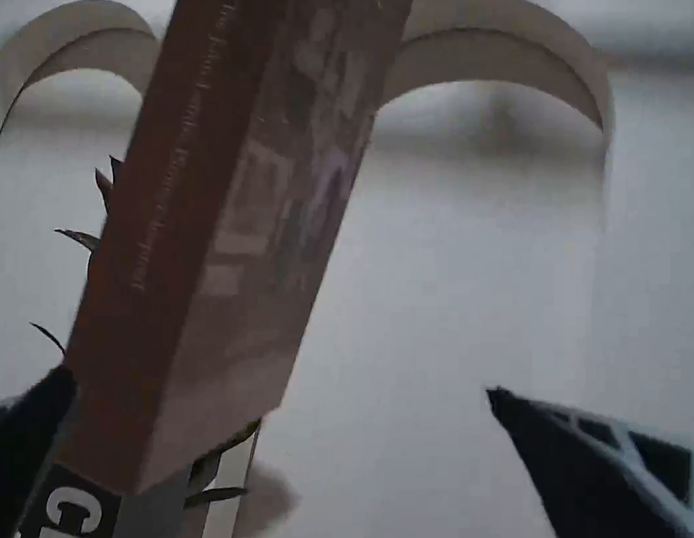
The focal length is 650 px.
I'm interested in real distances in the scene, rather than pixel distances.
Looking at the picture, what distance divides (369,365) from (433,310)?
219 millimetres

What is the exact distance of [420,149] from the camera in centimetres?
184.2

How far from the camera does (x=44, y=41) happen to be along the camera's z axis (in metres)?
2.221

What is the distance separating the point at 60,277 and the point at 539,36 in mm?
1650

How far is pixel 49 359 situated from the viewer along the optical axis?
6.372 feet

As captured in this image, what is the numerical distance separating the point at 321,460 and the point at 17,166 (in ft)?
4.973

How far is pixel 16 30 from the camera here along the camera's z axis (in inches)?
83.94

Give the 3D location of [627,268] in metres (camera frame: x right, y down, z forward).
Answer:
(0.626, 0.004, 1.443)

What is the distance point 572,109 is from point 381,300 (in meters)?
0.743

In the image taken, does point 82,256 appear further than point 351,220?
Yes

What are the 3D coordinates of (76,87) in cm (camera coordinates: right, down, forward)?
(-99.0, -66.1, 223.5)

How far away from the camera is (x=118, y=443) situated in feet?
0.554

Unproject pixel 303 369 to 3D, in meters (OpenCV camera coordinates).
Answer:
(-0.113, 0.277, 1.762)

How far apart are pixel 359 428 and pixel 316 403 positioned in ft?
0.430

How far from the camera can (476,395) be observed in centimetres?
163.0

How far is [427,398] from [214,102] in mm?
1556

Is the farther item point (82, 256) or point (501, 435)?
point (82, 256)

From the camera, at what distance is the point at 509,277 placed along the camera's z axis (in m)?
1.682

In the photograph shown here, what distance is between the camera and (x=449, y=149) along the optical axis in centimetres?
181.9

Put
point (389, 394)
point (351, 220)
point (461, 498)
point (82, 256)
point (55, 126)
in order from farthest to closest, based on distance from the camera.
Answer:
1. point (55, 126)
2. point (82, 256)
3. point (351, 220)
4. point (389, 394)
5. point (461, 498)

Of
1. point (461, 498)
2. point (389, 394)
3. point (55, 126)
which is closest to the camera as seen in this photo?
point (461, 498)

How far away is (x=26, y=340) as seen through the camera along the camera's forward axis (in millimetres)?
1986
